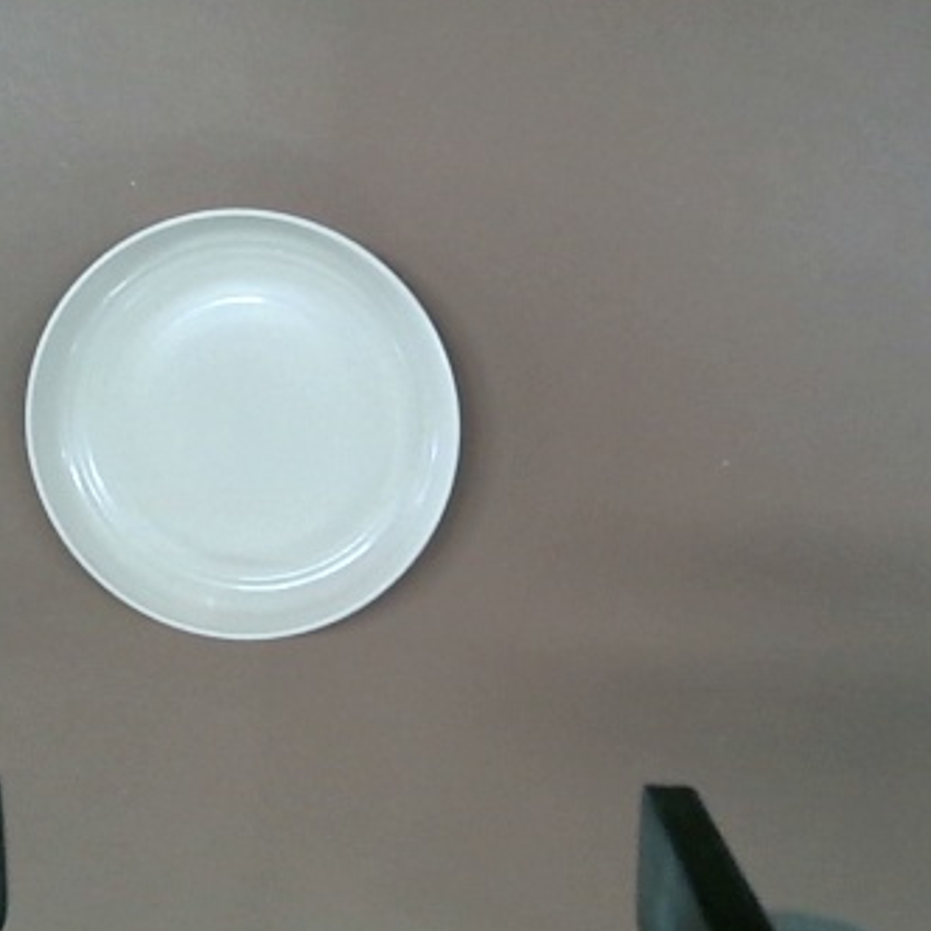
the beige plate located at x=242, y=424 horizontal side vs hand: left
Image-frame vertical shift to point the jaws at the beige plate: up
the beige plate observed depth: 51.3 centimeters
